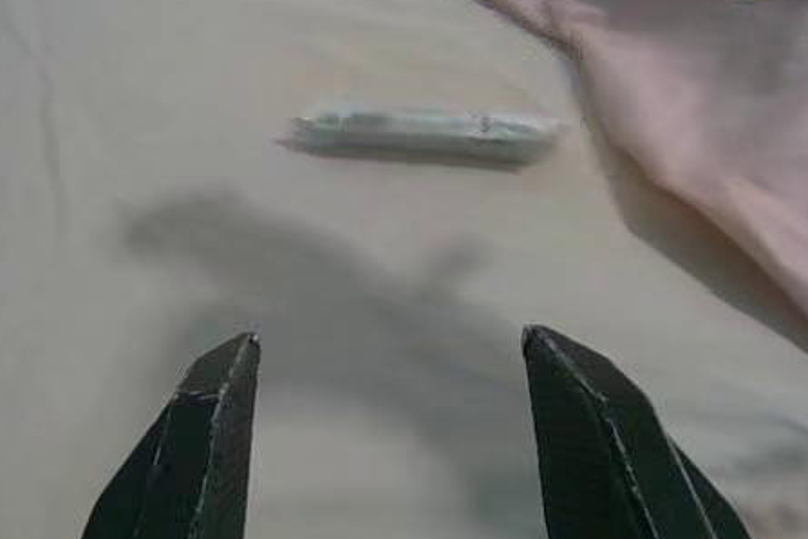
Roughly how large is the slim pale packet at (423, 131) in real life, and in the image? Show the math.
Real size ≈ 14.4 cm
Edges: (294, 123), (555, 141)
Apparent size = sqrt((555 - 294)^2 + (141 - 123)^2) = 262 px
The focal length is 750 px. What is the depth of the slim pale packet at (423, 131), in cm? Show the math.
Distance = focal length * real size / apparent size = 750 * 14.4 / 262 = 41.2 cm
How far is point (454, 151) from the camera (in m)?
0.41
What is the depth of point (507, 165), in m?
0.40
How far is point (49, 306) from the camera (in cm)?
33.6
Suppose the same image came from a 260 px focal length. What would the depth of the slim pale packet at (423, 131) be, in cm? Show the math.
Distance = focal length * real size / apparent size = 260 * 14.4 / 262 = 14.3 cm
